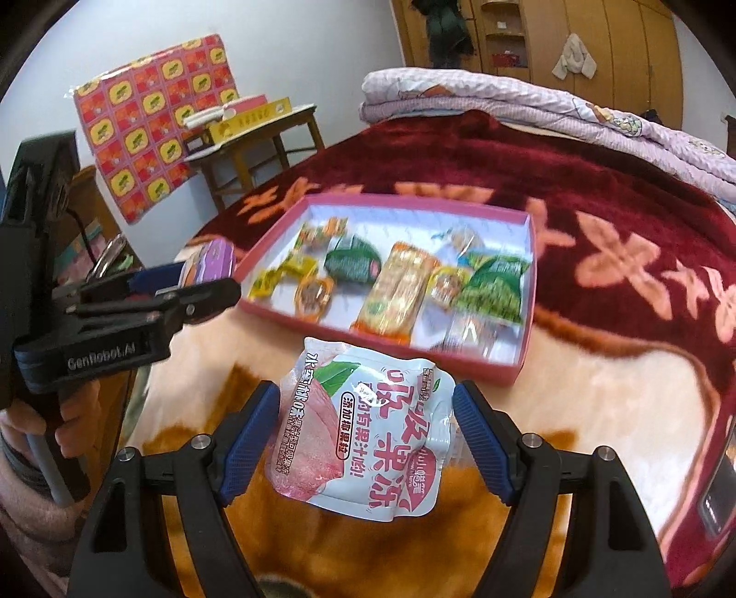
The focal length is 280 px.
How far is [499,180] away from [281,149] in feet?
5.154

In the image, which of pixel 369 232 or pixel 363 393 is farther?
pixel 369 232

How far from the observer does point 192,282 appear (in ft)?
0.532

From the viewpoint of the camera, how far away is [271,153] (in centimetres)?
148.8

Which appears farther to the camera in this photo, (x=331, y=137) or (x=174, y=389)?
(x=331, y=137)

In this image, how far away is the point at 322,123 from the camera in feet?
5.894

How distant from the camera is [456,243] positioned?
0.814ft

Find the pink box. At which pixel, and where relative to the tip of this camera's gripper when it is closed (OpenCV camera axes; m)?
(413, 202), offset (0.048, -0.155, 0.166)

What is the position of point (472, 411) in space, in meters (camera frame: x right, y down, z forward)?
(0.037, 0.037, 0.092)

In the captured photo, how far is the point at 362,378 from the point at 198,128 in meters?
1.559

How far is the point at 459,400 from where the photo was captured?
107mm

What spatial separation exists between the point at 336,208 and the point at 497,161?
0.326 m

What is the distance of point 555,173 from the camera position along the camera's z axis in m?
0.388

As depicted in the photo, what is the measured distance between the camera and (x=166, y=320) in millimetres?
99

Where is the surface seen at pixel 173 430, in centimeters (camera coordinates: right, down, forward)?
(-18.6, 11.5, 20.3)

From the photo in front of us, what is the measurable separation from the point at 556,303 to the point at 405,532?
0.215 metres

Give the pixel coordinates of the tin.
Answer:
[211, 257]

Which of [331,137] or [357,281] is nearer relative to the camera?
[357,281]

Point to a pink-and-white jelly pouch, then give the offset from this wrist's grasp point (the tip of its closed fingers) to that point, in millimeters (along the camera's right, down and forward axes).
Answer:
(369, 422), offset (-1, 7, -27)

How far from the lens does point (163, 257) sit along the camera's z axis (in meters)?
1.111
